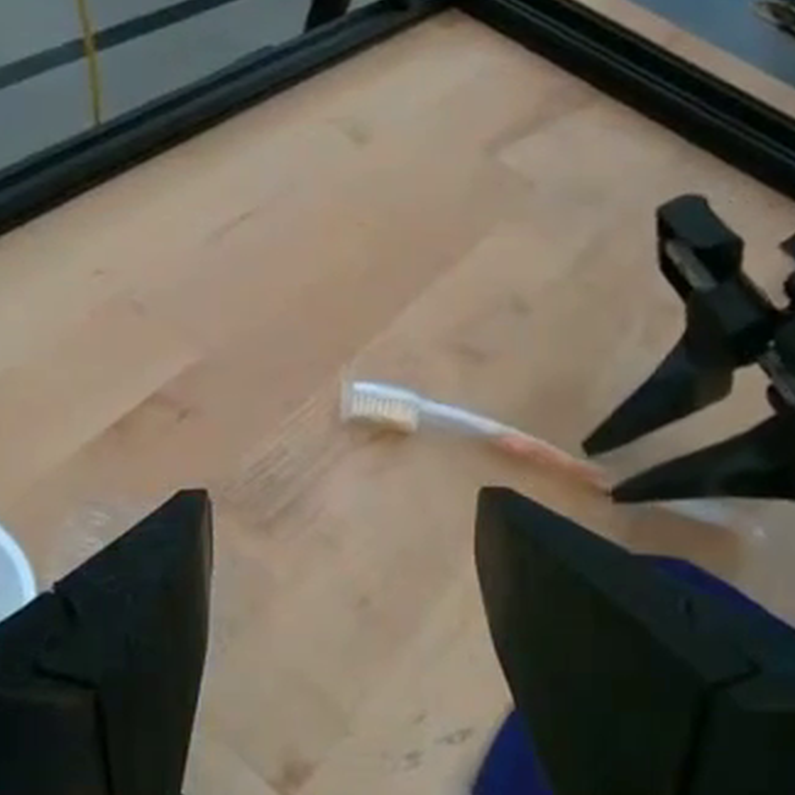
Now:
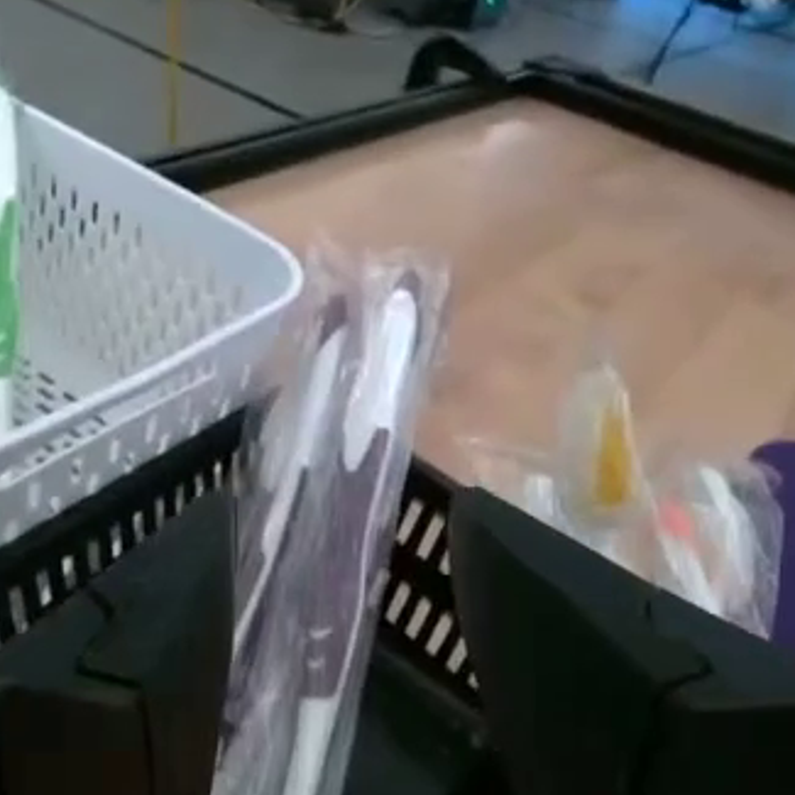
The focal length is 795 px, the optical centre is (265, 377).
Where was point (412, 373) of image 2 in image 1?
hidden
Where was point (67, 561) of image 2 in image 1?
out of view
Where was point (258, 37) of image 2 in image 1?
out of view
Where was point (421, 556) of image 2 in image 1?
out of view
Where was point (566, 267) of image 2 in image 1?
[449, 304]
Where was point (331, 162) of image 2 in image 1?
[203, 148]
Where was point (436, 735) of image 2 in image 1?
out of view
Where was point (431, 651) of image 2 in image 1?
out of view
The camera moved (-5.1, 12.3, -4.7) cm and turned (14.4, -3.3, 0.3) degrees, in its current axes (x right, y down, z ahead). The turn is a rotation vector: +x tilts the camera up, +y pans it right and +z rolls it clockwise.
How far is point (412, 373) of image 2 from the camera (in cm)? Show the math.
Same point in image 1: hidden, so can't triangulate
Depth ~ 19.4 cm
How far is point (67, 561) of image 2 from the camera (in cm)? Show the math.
Same point in image 1: out of view, so can't triangulate
Depth ~ 18.0 cm
